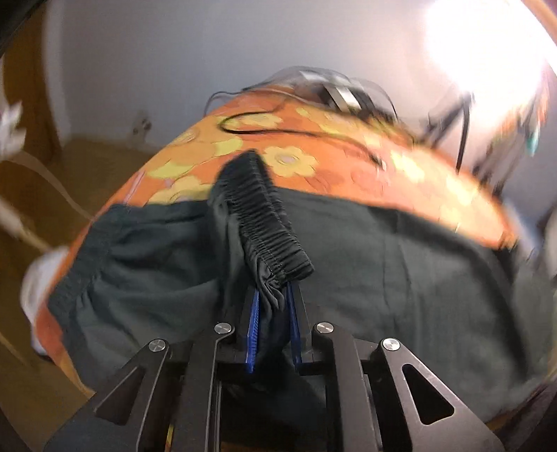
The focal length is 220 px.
From where the picture was taken, the orange flowered cloth @ column 312, row 162 is about 238 millimeters away.
From the lens, the spot at pixel column 161, row 243 is about 126 millimeters away.
Comparing how far the spot at pixel column 206, row 169 and the spot at pixel column 128, row 256 are from the camera, the nearer is the spot at pixel column 128, row 256.
